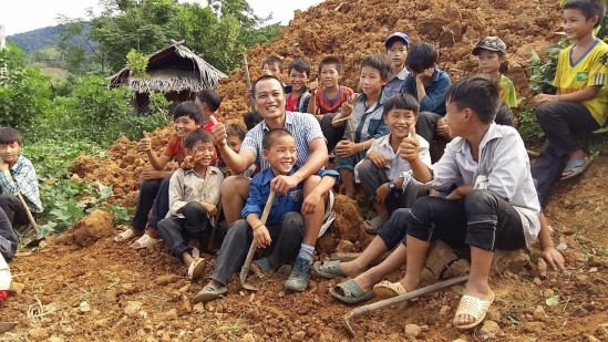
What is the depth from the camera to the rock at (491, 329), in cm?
275.6
